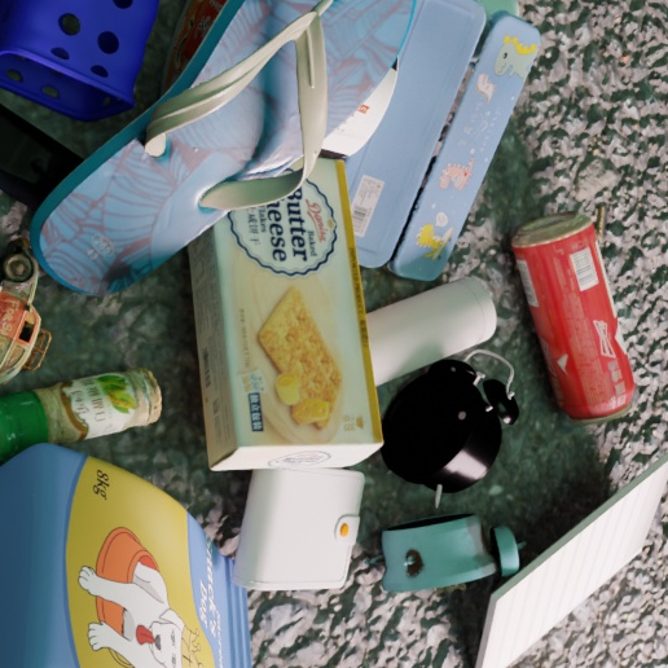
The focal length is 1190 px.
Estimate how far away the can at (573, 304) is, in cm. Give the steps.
Edge pixels: (552, 214), (595, 421)
True size ≈ 17.3 cm
Size in pixels = √((595 − 552)² + (421 − 214)²) = 211 px
Depth = focal length × true size ÷ size in pixels = 1190 × 17.3 ÷ 211 = 97.6 cm
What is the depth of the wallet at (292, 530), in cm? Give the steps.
Edge pixels: (241, 527), (359, 527)
True size ≈ 8.3 cm
Size in pixels = 359 − 241 = 118 px
Depth = focal length × true size ÷ size in pixels = 1190 × 8.3 ÷ 118 = 83.7 cm
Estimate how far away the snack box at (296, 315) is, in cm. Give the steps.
Edge pixels: (319, 158), (349, 467)
True size ≈ 20.5 cm
Size in pixels = √((349 − 319)² + (467 − 158)²) = 310 px
Depth = focal length × true size ÷ size in pixels = 1190 × 20.5 ÷ 310 = 78.7 cm
